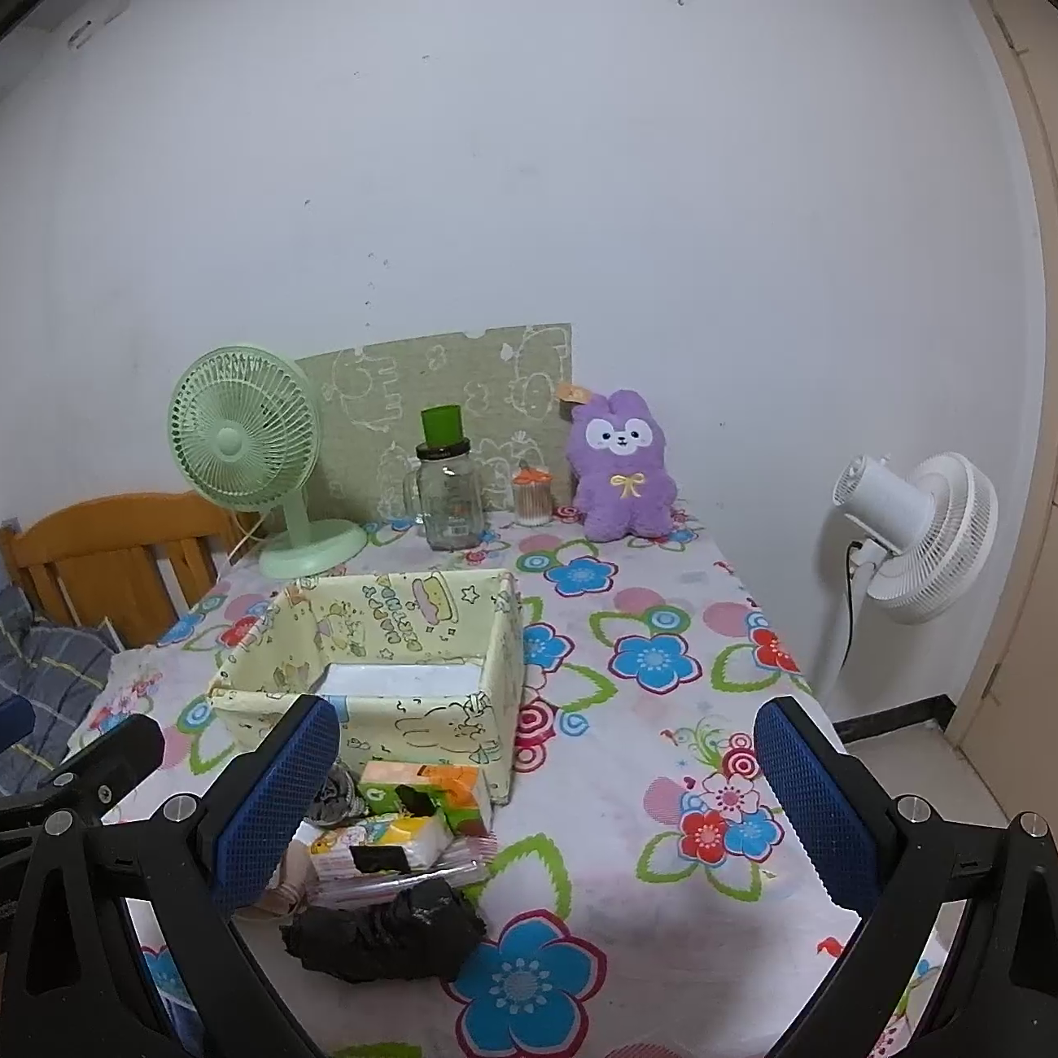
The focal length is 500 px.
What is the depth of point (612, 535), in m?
0.652
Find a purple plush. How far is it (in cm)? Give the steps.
Location: (614, 442)
Endpoints: (576, 473), (663, 459)
Size in the image = √((663 − 576)² + (473 − 459)²) = 88 px
Real size ≈ 12.0 cm
Distance from the camera = focal length × real size / size in the image = 500 × 12.0 / 88 = 68.2 cm
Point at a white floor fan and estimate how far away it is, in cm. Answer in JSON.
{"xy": [931, 523], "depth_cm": 58.7}
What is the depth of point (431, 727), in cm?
26.6
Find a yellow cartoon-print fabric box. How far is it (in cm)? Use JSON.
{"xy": [393, 618], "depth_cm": 40.6}
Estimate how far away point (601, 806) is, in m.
0.295
